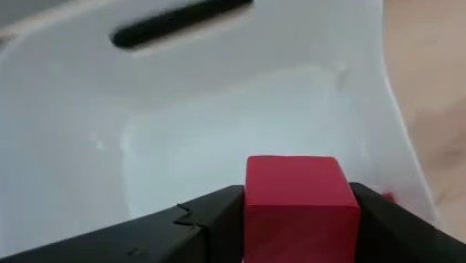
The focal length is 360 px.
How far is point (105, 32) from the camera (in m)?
0.136
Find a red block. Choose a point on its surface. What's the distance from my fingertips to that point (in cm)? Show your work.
Where the fingertips would meet: at (294, 203), depth ≈ 11.0 cm
Red block: at (303, 212), depth ≈ 8.6 cm
Ahead = object depth - fingertip depth = 8.6 - 11.0 = -2.4 cm
Right of the fingertips ≈ 0.0 cm
Down from the fingertips ≈ -0.2 cm
Distance = √(ahead² + right² + down²) = √((-2.4)² + 0.0² + (-0.2)²) = 2.4 cm
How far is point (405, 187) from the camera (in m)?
0.177
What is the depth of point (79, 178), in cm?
15.2
